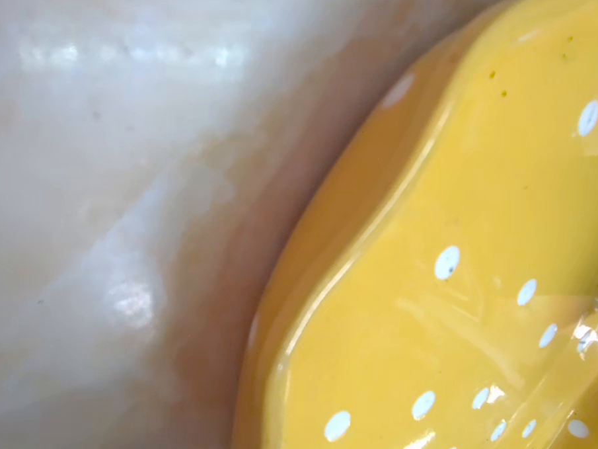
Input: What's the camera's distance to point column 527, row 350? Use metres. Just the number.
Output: 0.158
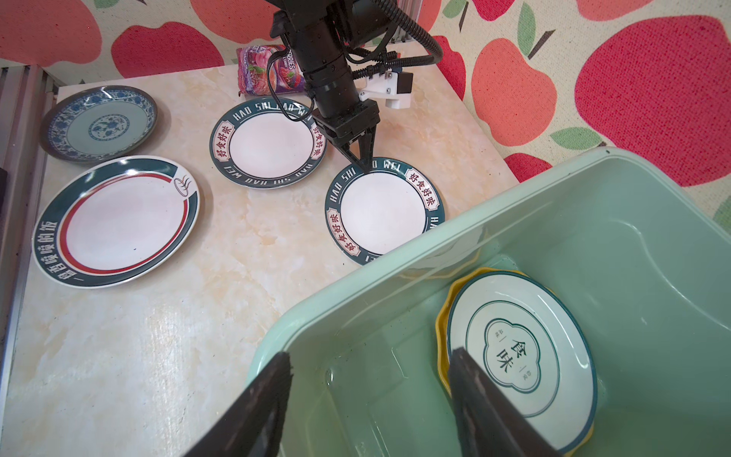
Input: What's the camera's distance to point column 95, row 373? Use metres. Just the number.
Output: 0.272
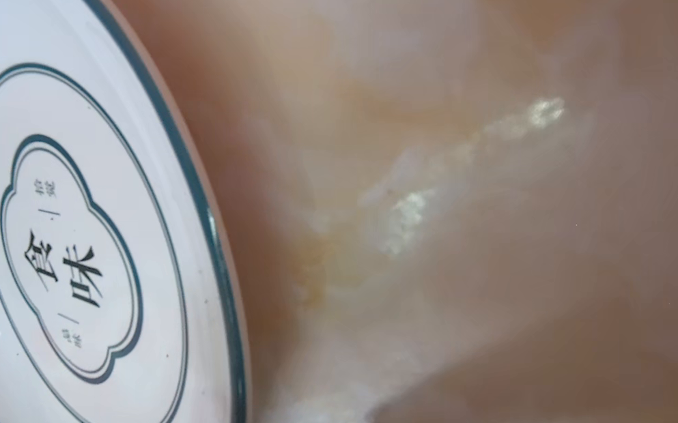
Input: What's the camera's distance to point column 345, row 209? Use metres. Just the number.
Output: 0.090
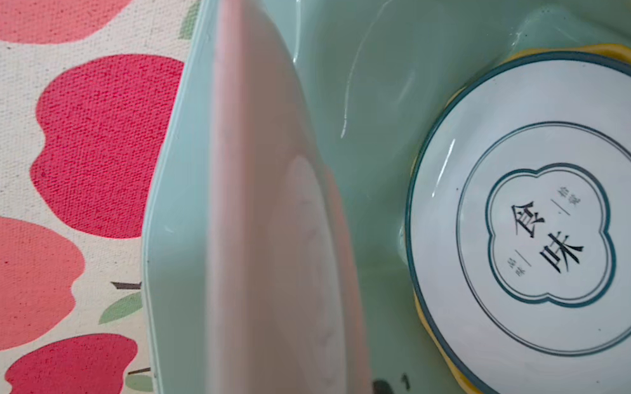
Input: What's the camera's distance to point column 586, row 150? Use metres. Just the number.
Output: 0.210
